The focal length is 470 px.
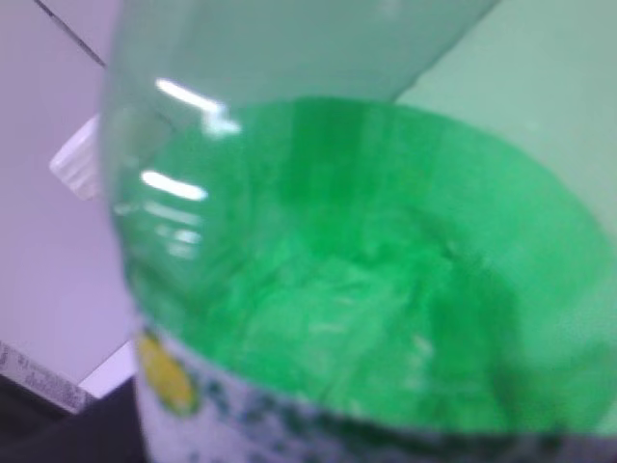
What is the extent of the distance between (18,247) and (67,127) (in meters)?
0.116

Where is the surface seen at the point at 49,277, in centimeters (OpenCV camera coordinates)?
(-23.5, 5.3, 42.8)

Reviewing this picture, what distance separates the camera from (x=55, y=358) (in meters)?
0.462

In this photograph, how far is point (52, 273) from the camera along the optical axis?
1.400ft

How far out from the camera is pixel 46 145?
37.9cm

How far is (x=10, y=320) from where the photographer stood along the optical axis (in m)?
0.430

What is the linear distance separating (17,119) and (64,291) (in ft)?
0.526

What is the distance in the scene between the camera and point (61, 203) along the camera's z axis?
401mm

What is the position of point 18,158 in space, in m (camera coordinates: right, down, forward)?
(-0.231, -0.047, 0.377)

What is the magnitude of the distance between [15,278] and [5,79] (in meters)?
0.171

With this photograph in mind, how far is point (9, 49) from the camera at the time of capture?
34.6 centimetres

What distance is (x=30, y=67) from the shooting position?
13.95 inches

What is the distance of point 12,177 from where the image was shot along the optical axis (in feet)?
1.252

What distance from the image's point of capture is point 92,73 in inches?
14.45

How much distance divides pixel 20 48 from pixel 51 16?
1.28 inches

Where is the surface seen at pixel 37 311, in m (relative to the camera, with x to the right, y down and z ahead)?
(-0.250, 0.085, 0.436)
